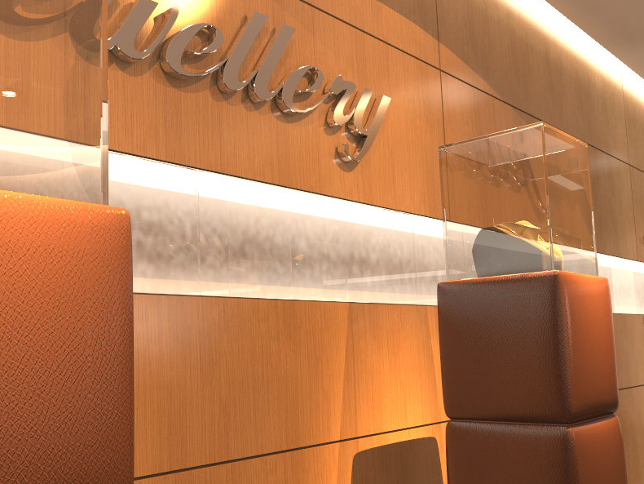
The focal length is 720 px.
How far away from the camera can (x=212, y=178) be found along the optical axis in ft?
7.64

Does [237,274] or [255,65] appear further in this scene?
[255,65]

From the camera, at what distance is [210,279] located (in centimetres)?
227

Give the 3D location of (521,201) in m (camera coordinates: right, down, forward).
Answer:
(0.67, -0.14, 2.48)

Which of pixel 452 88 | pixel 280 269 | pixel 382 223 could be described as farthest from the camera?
pixel 452 88

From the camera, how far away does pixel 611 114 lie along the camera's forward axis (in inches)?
217

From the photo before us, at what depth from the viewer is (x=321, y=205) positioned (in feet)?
9.00

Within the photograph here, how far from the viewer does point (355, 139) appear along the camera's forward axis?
2.96m

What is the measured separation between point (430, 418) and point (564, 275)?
1.05 m

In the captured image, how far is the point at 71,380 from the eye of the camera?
96 centimetres

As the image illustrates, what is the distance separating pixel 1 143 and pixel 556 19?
14.9 feet

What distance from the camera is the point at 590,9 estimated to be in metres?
4.62

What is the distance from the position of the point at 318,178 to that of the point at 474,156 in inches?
22.6

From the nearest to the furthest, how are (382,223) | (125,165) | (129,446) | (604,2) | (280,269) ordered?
(129,446)
(125,165)
(280,269)
(382,223)
(604,2)

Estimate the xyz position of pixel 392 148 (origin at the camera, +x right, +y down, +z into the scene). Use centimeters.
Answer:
(30, -40, 316)

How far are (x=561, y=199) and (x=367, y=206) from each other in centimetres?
78

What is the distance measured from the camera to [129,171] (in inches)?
81.9

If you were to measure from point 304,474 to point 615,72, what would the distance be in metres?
4.47

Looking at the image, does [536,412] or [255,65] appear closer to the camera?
[536,412]

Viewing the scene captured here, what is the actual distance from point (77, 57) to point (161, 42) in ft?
3.92

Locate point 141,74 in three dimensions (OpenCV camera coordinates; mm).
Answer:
(-540, -499, 2155)

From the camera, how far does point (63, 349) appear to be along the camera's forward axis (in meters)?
0.96

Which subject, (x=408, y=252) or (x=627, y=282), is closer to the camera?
(x=408, y=252)
